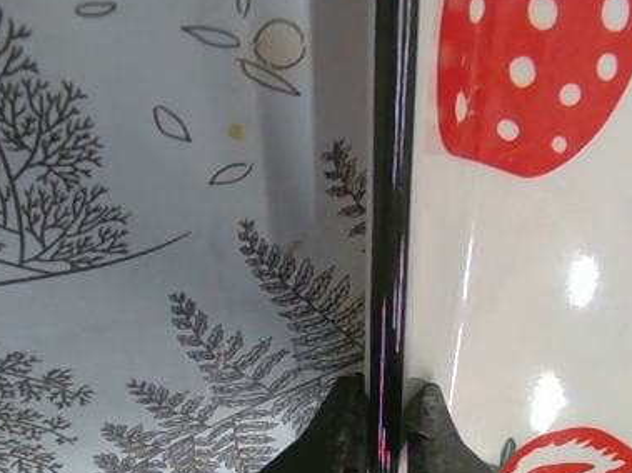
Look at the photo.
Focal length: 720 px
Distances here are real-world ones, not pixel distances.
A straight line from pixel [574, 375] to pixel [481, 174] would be 3 inches long.
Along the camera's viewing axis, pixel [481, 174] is 5 inches out.
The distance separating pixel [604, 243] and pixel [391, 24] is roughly 3 inches.
